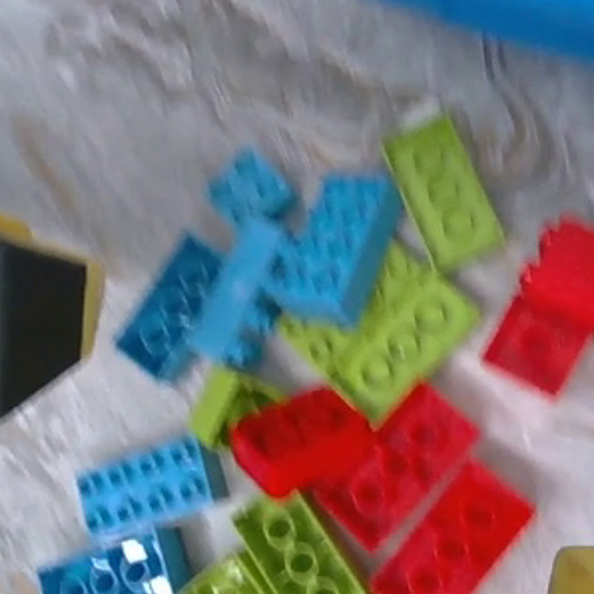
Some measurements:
real length of the light blue lego @ (166, 483) (mm): 67
the light blue lego @ (166, 483) grip opening (mm): 32
grip width for the lime green brick @ (445, 196) (mm): 32
the light blue lego @ (166, 483) distance from viewpoint (mm): 340
